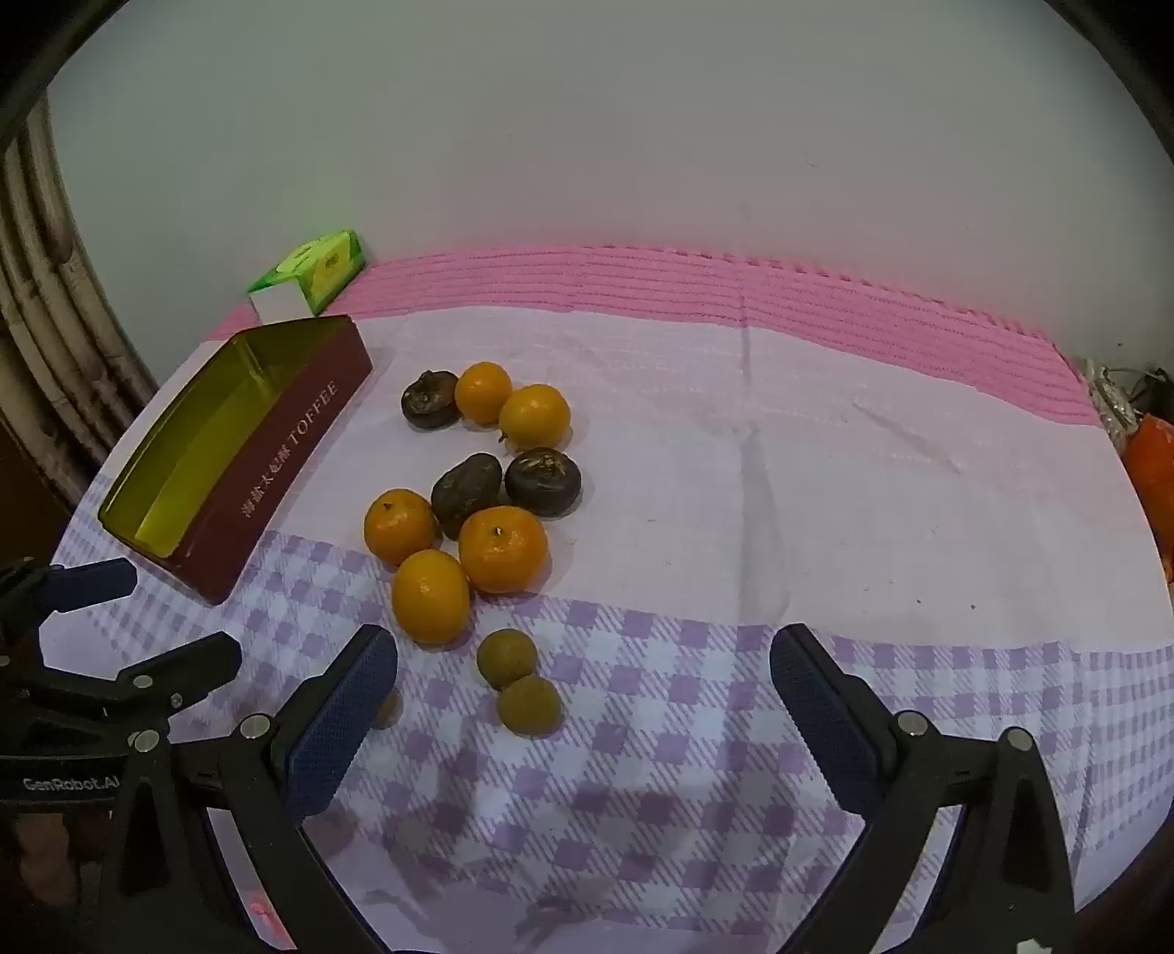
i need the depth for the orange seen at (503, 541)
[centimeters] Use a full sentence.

The distance from the camera to the orange seen at (503, 541) is 18.8 centimeters.

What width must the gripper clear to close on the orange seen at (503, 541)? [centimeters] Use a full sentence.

The orange seen at (503, 541) is approximately 3.9 centimeters in width.

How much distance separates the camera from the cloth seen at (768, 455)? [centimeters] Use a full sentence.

The distance between the lens and the cloth seen at (768, 455) is 24.4 centimeters.

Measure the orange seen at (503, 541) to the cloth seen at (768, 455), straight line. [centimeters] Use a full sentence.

The distance separating the orange seen at (503, 541) and the cloth seen at (768, 455) is roughly 15.6 centimeters.

